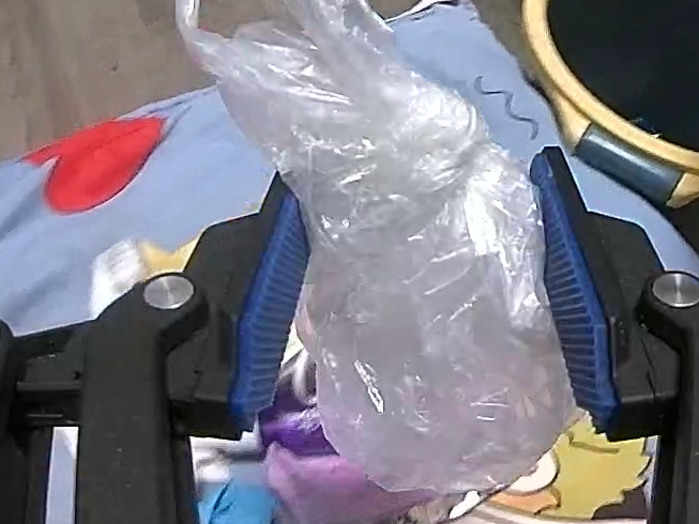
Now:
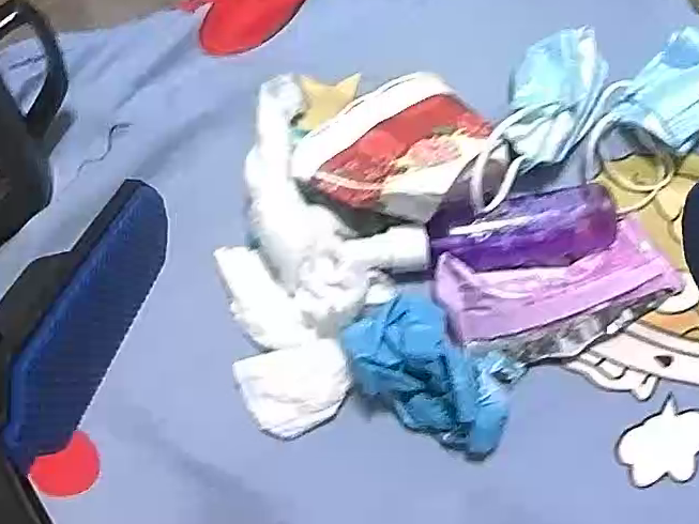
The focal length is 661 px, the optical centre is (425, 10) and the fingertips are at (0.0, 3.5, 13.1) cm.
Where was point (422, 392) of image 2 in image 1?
out of view
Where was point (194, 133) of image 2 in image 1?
[44, 293]
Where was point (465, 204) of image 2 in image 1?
[292, 395]
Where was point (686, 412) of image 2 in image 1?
out of view
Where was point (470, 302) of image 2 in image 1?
[301, 488]
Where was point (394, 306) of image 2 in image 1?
[224, 492]
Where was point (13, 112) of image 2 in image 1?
out of view
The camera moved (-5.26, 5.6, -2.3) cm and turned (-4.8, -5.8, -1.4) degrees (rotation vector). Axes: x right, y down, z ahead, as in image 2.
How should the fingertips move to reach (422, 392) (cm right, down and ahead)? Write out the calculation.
In image 1: out of view, so can't triangulate
Estimated depth ≈ 23.3 cm
Right of the camera ≈ -0.1 cm
Down from the camera ≈ 15.4 cm
From the fingertips = (right, down, depth) - fingertips = (-0.1, 15.4, 23.3) - (0.0, 3.5, 13.1) = (-0.1, 11.9, 10.2) cm
Between the fingers? no
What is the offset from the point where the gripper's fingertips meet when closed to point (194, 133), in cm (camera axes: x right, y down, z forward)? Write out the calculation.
In image 1: (44, 293)
Lens distortion: too large to triangulate
Estimated depth ≈ 33.3 cm
Right of the camera ≈ -12.3 cm
Down from the camera ≈ 6.6 cm
From the fingertips = (right, down, depth) - fingertips = (-12.3, 6.6, 33.3) - (0.0, 3.5, 13.1) = (-12.3, 3.1, 20.2) cm
Between the fingers? no
